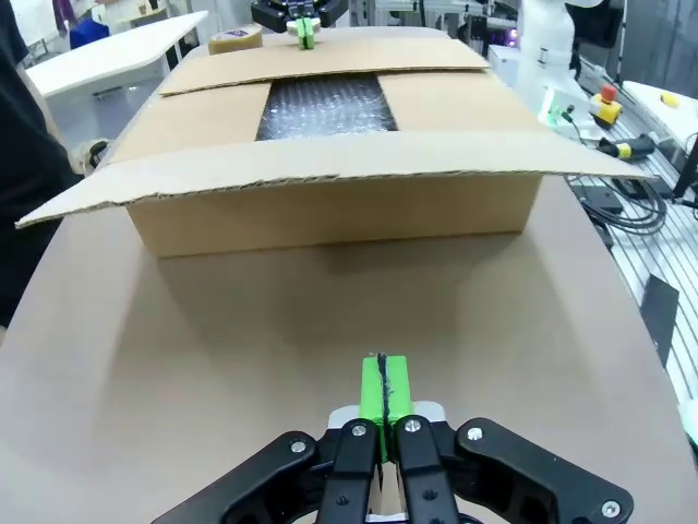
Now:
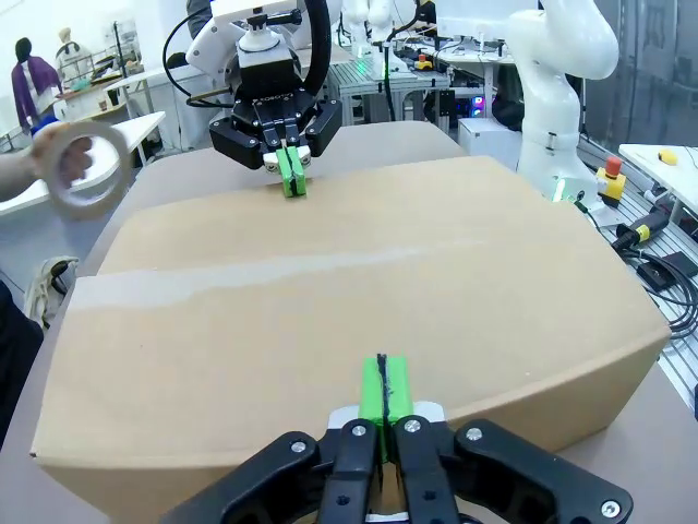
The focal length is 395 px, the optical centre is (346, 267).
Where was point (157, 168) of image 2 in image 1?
[201, 50]
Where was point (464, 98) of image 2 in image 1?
[499, 29]
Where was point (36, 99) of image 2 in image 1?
[74, 4]
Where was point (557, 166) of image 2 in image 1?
[548, 78]
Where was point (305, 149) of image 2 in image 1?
[317, 20]
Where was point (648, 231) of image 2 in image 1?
[629, 151]
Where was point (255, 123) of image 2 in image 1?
[284, 4]
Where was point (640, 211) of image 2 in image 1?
[629, 136]
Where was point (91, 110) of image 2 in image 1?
[129, 14]
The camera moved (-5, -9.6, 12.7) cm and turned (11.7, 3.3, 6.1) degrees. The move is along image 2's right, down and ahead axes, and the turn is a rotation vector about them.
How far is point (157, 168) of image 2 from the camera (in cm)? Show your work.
Match in image 1: (201, 50)
Lens distortion: too large to triangulate
Estimated depth ≈ 69.3 cm
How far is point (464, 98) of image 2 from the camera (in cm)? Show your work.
Match in image 1: (499, 29)
Lens distortion: too large to triangulate
Estimated depth ≈ 250.4 cm
